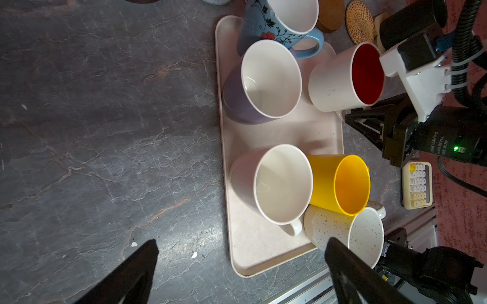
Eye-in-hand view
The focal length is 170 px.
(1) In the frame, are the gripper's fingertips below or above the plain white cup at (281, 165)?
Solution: Below
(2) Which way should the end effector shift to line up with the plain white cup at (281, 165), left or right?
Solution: Right
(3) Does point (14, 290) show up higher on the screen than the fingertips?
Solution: No
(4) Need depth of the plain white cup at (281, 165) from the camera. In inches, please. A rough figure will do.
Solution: About 9 in
